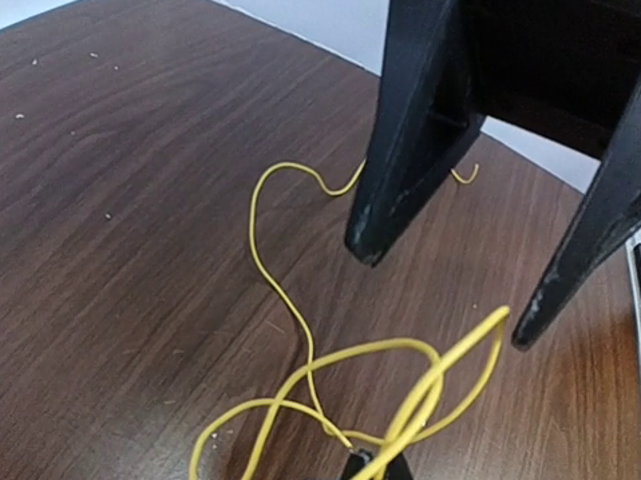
Q1. checking depth order, pixel (232,122) or pixel (48,317) nearer the camera?
A1. pixel (48,317)

Q2. I need the actual distance from pixel (31,473) to pixel (261,376), not the on-screen one. Answer in mm.
A2. 126 mm

Q3. What's the depth to pixel (31,473)? Answer in mm.
A3. 156 mm

Q4. nearer the camera? pixel (139,193) or pixel (261,376)
A4. pixel (261,376)

Q5. What's the range from the camera to pixel (240,325)? Answer in mm.
A5. 241 mm

Q6. Less than 100 mm from the camera: is that where pixel (612,436) is? Reply YES or NO.
A6. NO

Q7. Can you measure pixel (48,317) to pixel (612,436)? Answer in mm.
A7. 363 mm

